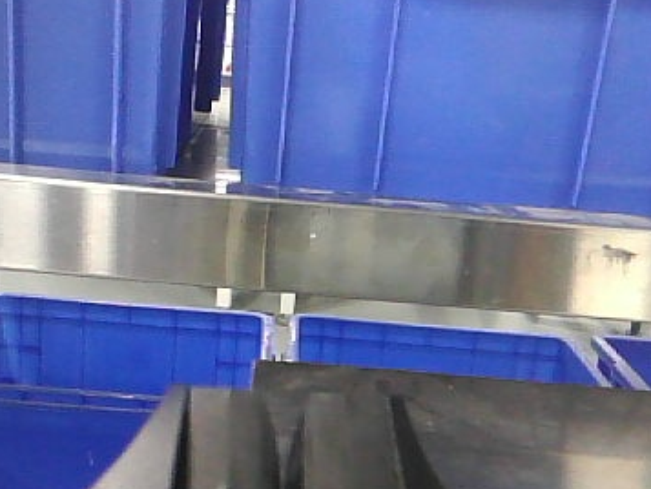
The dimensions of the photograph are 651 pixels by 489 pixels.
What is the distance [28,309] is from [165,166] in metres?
0.76

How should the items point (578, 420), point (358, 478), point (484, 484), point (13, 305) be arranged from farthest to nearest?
point (13, 305) > point (578, 420) > point (484, 484) > point (358, 478)

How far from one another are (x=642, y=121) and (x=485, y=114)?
10.6 cm

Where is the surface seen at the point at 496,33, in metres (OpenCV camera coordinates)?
(0.105, -0.130, 0.570)

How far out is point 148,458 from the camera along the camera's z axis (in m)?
0.10

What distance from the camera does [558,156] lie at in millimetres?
596

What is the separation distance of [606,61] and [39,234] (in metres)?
0.37

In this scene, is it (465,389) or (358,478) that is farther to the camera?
(465,389)

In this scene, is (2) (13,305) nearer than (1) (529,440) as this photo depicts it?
No

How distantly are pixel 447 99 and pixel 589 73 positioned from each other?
0.09 metres

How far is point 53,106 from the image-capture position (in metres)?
0.56

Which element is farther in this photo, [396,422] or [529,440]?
[529,440]

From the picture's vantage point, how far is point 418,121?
57.3 centimetres

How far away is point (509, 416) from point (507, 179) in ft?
0.50

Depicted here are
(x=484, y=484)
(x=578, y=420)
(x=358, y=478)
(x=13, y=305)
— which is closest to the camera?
(x=358, y=478)

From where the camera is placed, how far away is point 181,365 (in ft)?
4.20

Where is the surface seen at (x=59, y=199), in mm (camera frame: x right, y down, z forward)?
(-162, -27, 536)

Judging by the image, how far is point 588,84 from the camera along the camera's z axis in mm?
590

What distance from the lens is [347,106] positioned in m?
0.56

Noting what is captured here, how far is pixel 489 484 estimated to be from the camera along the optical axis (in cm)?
45.8

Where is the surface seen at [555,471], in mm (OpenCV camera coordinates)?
(118, 118, 477)

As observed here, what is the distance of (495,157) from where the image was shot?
1.923 feet

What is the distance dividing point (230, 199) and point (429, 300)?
0.14m
